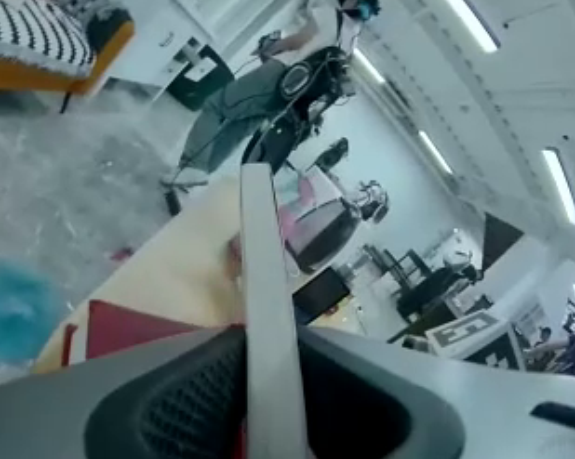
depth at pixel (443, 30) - 2.90 meters
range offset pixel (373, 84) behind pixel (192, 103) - 1.56 meters
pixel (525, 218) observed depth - 4.58 meters
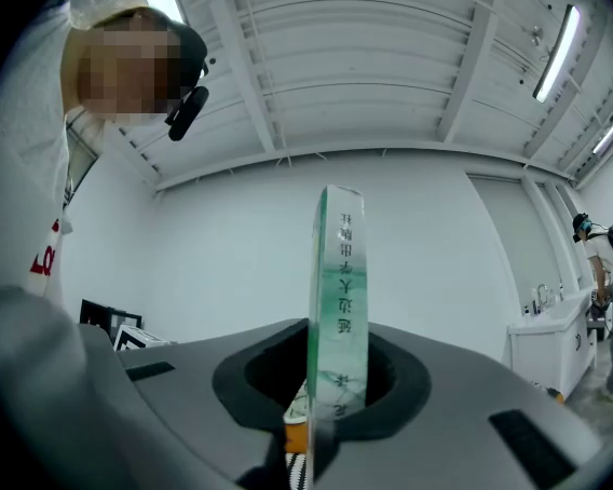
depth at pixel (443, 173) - 1.39 meters
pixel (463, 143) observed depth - 1.26 meters
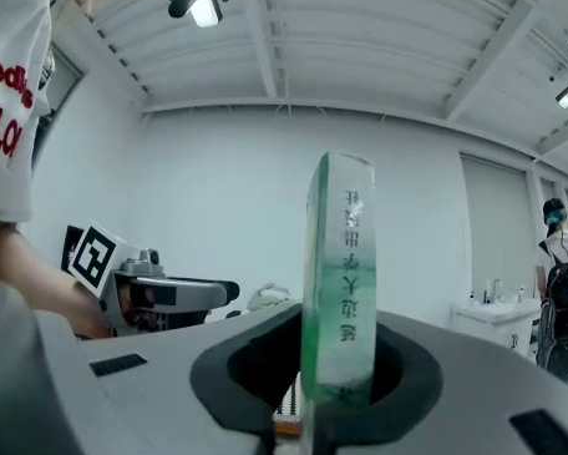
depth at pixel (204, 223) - 1.88 meters
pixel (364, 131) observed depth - 1.80 meters
